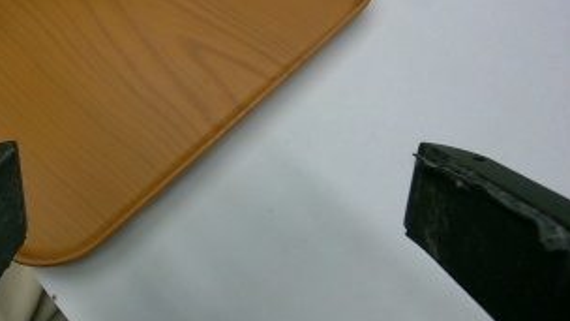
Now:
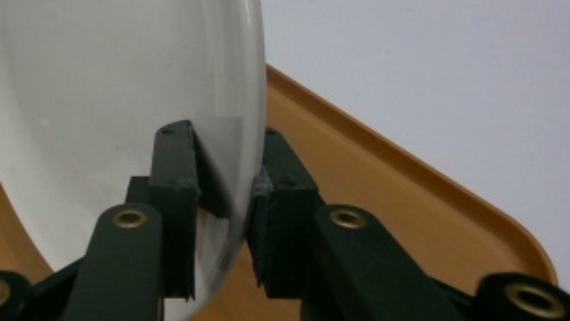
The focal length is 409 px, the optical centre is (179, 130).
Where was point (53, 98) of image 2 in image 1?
out of view
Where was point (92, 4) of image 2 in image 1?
out of view
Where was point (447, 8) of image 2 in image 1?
out of view
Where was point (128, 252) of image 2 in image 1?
on the gripper
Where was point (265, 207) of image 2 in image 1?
on the gripper
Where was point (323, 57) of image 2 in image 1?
out of view
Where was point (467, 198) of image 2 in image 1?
out of view
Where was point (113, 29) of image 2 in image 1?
out of view
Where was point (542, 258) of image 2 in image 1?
out of view
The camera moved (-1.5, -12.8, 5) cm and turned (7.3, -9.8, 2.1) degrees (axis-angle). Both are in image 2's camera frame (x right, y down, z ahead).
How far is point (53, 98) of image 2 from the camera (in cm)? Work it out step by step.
In image 1: out of view, so can't triangulate
Estimated depth ≈ 17.5 cm
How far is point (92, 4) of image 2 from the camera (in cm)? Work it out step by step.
In image 1: out of view, so can't triangulate
Estimated depth ≈ 13.4 cm
